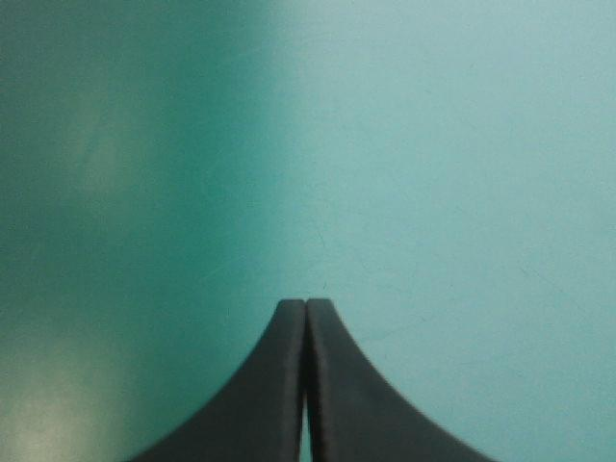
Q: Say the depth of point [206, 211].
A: about 0.331 metres
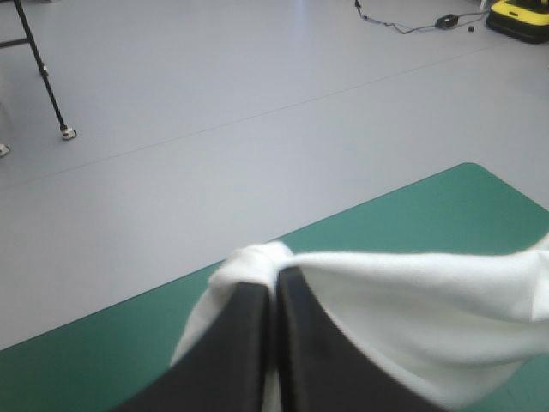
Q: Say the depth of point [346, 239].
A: about 0.670 metres
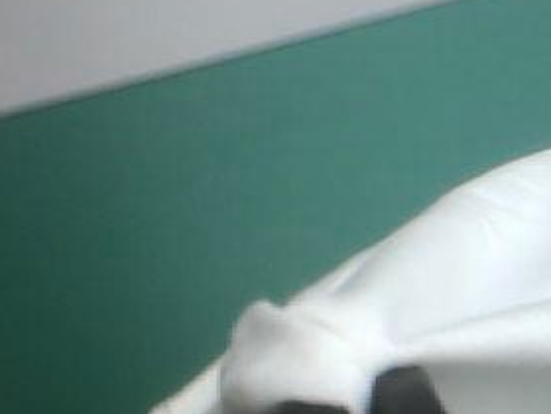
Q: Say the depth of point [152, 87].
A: about 0.506 metres
